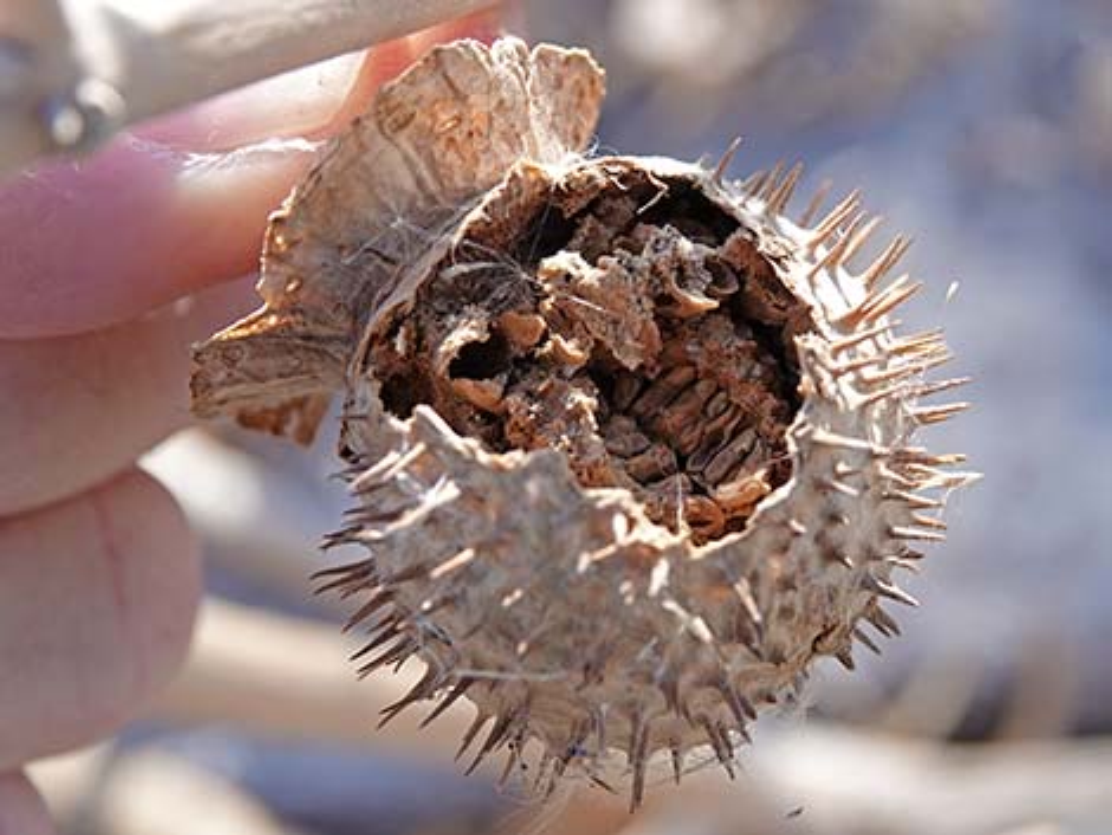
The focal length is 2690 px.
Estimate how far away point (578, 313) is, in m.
0.168
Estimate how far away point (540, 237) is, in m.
0.174
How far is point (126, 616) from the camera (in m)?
0.211
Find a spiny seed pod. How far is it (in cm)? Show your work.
Position in the image: (592, 417)
Opposite edges: (337, 140), (848, 665)
Size in pixels = sqrt((848 - 337)^2 + (665 - 140)^2) = 733 px
Actual size: about 4.6 cm
Depth = focal length * actual size / size in pixels = 2690 * 4.6 / 733 = 16.9 cm
